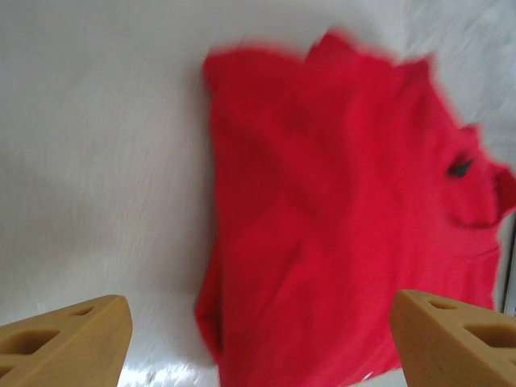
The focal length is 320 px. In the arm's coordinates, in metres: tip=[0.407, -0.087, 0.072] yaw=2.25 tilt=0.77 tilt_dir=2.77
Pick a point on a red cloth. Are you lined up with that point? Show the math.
Red cloth: at (347, 201)
Where the gripper would land if it went straight down: (178, 261)
Offset right in the picture ≈ 0.049 m
Offset up in the picture ≈ 0.027 m
Picture right, in the arm's axes = (cos(yaw), sin(yaw)) = (cos(2.25), sin(2.25)) = (-0.628, 0.778)
Picture up, in the arm's axes = (-sin(yaw), cos(yaw)) = (-0.778, -0.628)
Move = offset right × picture right + offset up × picture up = 0.049 × (-0.628, 0.778) + 0.027 × (-0.778, -0.628) = (-0.052, 0.021) m
Target = tip + move = (0.407, -0.087) + (-0.052, 0.021) = (0.355, -0.066) m
Distance to move = √((-0.052)² + 0.021²) = 0.056 m
Lined up (within 0.02 m)? 0.056 ≥ 0.02, so no
